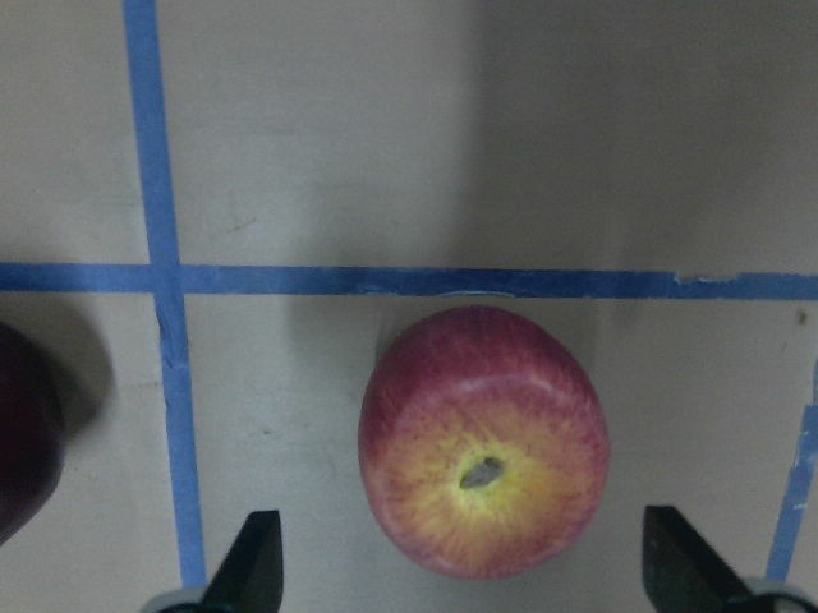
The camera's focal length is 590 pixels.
Is the red apple located at [483, 450] at a distance of less than 10 millimeters from the tips of the gripper fingers? Answer: No
